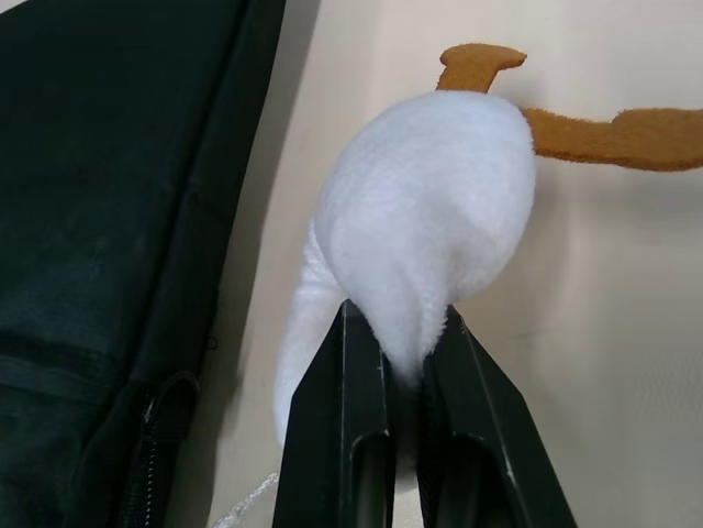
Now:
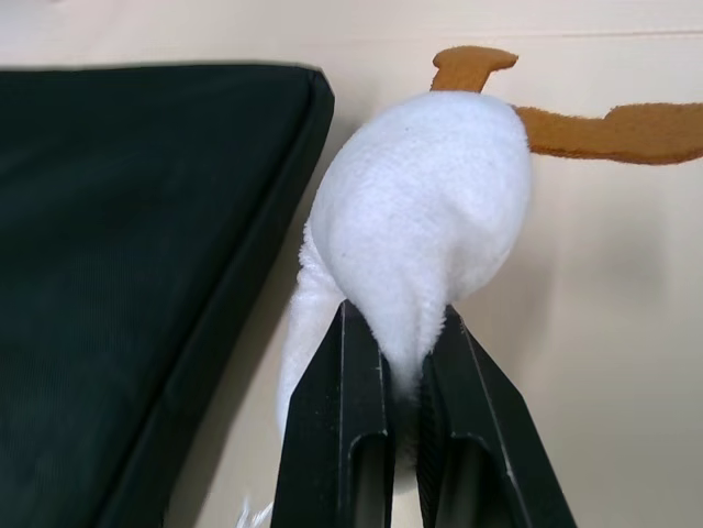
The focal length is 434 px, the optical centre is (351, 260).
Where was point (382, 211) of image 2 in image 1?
moved
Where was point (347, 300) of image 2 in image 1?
on the gripper
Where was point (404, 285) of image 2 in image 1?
moved
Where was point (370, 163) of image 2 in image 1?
moved
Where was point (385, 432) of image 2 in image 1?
on the gripper
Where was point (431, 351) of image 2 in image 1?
on the gripper
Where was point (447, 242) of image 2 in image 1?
moved
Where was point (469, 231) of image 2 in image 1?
moved
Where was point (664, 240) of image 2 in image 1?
out of view
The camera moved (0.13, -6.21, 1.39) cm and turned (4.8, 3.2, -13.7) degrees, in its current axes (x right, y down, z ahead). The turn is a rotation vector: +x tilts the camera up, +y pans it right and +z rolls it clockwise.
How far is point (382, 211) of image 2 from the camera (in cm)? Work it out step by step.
In image 1: it moved, so can't triangulate
Depth: about 7.2 cm
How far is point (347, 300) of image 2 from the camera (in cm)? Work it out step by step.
In image 1: it moves with the camera, so can't triangulate
Depth: about 7.9 cm
